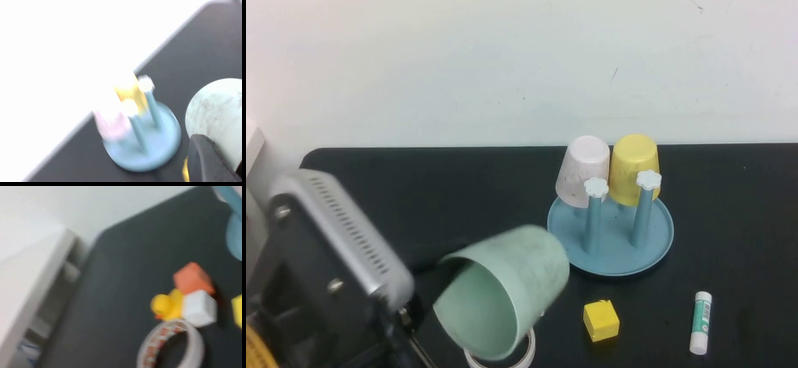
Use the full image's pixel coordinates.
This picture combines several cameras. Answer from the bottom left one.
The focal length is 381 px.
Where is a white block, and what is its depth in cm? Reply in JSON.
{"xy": [199, 308], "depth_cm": 46.5}
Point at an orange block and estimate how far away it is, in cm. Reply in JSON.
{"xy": [193, 278], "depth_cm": 50.6}
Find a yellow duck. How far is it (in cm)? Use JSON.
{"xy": [163, 304], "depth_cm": 52.5}
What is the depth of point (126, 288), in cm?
67.2
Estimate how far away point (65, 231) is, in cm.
101.4
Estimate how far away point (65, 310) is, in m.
0.779
